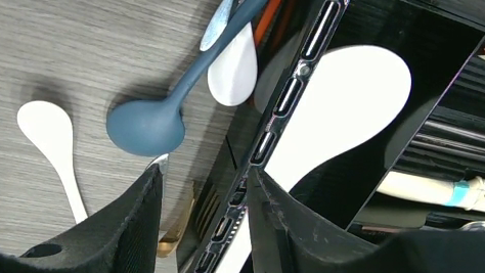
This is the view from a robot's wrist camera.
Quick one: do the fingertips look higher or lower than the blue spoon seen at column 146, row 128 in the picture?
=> lower
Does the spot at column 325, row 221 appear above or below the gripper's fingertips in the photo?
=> below
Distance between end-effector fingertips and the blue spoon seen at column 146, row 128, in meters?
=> about 0.072 m
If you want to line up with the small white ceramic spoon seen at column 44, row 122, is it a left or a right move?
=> left
